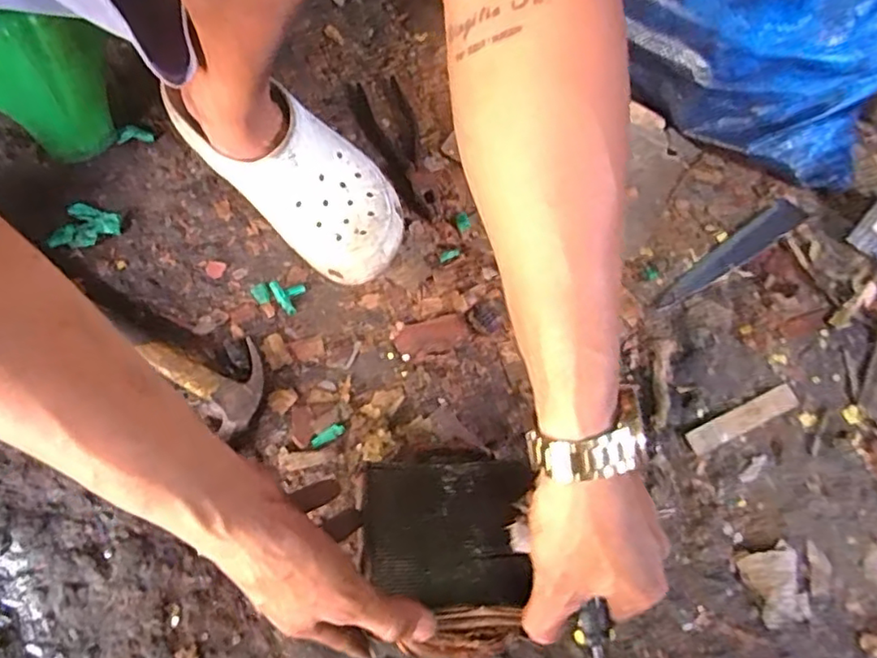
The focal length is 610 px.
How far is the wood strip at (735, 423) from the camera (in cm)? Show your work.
Edge pixels: (689, 446), (794, 393)
Physical size ≈ 9.9 cm
Size in the image = √((794 - 689)² + (446 - 393)²) = 118 px
Distance from the camera = focal length · physical size / size in the image = 610 · 9.9 / 118 = 51.2 cm
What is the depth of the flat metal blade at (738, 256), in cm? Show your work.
Edge pixels: (658, 307), (797, 206)
Physical size ≈ 16.3 cm
Size in the image = √((797 - 658)² + (307 - 206)²) = 172 px
Distance from the camera = focal length · physical size / size in the image = 610 · 16.3 / 172 = 57.8 cm
